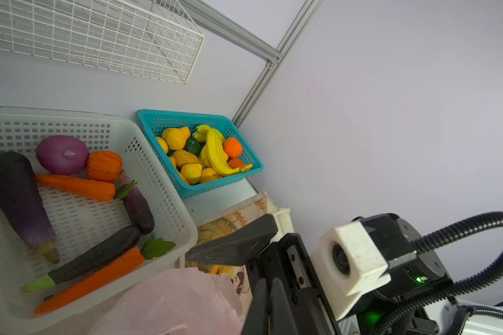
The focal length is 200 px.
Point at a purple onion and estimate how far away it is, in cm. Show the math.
Pixel: (61, 151)
Edges: (62, 135), (62, 174)
Size in pixels = 174 − 135 = 39 px
Real size ≈ 7.1 cm
Depth = focal length × real size / size in pixels = 200 × 7.1 / 39 = 36.4 cm
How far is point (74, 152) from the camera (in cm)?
39.8
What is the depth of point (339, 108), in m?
0.65
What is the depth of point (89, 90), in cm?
42.6
